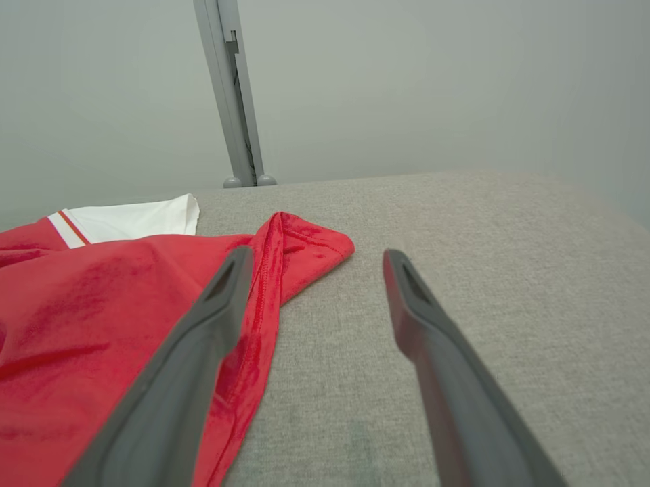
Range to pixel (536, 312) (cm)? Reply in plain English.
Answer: Measured from the camera, pixel (536, 312) is 21.3 cm away.
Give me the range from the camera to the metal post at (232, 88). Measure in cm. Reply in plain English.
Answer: From the viewpoint of this photo, the metal post at (232, 88) is 58.4 cm away.
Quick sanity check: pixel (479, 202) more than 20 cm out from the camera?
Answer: Yes
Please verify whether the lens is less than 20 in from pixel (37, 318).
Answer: Yes
